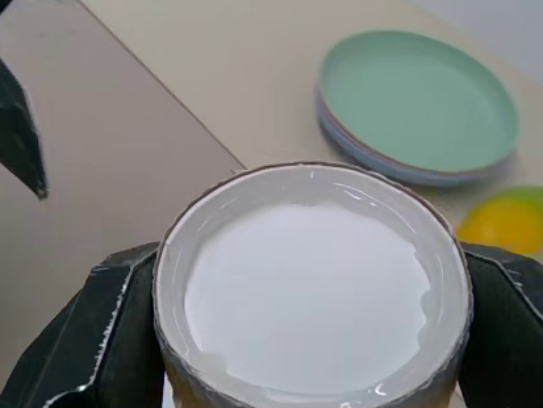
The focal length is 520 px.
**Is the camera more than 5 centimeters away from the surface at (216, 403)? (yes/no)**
yes

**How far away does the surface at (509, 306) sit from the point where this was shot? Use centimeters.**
approximately 7.4 centimeters

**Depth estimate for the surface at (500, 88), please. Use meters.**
approximately 0.516 meters

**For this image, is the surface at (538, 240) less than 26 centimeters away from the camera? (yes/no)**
no

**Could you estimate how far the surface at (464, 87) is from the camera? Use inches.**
approximately 20.7 inches

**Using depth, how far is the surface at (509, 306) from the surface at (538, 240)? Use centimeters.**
approximately 33.4 centimeters

